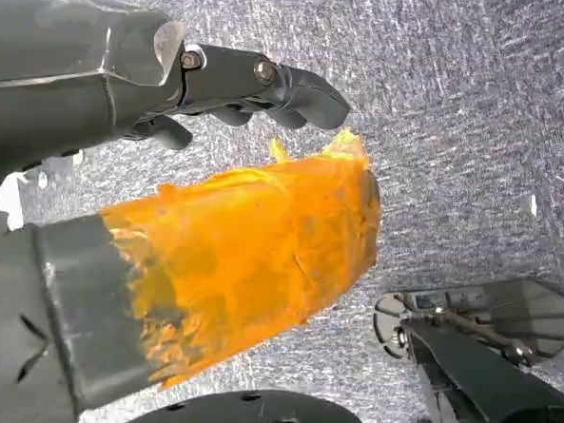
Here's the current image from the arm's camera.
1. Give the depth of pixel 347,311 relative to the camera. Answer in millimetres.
I'd estimate 614 mm.
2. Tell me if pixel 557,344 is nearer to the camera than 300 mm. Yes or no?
no
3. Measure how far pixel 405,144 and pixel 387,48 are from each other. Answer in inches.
Estimated: 5.2 in.
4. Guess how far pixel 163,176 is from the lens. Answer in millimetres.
786 mm.
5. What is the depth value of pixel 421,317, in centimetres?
Depth: 52.5 cm.
